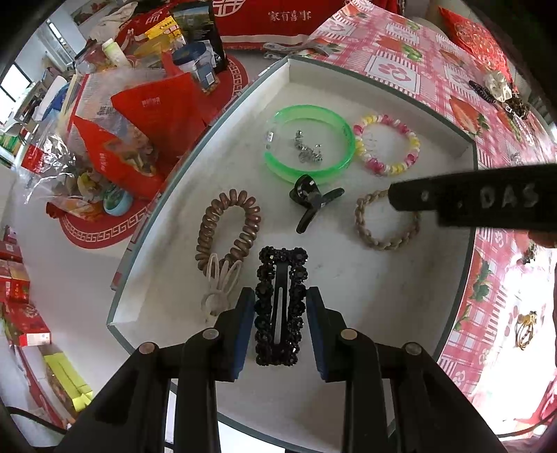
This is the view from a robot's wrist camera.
> Need depth of the spot at pixel (x=162, y=306) from the camera.
14.3 centimetres
> From where the camera is, is the spot at pixel (x=202, y=107) the more distant one compared to the spot at pixel (x=216, y=267)?
yes
> How much distance separates the camera from the spot at pixel (x=247, y=105)?
15.8 centimetres
